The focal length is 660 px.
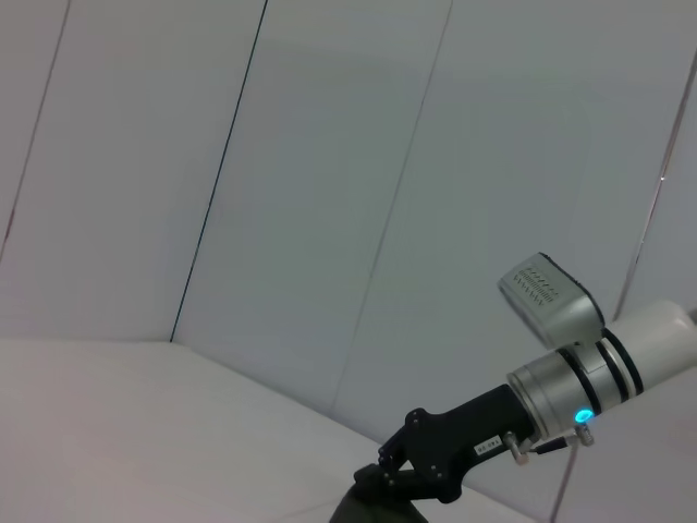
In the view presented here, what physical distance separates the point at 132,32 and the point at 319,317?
0.55 metres

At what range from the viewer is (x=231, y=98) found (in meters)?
1.25

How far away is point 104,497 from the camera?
61.8 centimetres

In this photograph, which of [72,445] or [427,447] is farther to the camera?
[72,445]

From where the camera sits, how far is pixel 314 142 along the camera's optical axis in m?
1.19

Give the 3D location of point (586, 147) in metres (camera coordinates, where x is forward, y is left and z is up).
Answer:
(0.948, -0.348, 0.168)

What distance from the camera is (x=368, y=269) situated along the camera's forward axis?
43.34 inches

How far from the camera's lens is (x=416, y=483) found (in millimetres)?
536

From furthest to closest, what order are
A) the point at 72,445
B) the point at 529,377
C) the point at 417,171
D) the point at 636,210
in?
1. the point at 417,171
2. the point at 636,210
3. the point at 72,445
4. the point at 529,377

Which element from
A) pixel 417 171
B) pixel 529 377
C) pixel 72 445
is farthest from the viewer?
pixel 417 171

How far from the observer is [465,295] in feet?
3.31

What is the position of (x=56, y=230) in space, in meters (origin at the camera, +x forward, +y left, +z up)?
(1.020, 0.434, 0.054)

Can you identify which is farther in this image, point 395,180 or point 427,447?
point 395,180

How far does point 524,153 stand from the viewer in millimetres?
993

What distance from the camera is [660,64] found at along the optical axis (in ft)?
2.99

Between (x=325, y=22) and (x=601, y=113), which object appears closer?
(x=601, y=113)

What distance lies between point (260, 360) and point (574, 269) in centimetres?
56.0

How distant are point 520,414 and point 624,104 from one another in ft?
1.93

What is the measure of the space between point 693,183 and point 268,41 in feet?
2.55

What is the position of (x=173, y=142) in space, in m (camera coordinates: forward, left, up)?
(1.167, 0.293, 0.217)

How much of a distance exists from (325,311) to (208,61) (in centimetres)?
49.1

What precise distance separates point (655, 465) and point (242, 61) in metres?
0.95

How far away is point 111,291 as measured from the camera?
3.740 feet
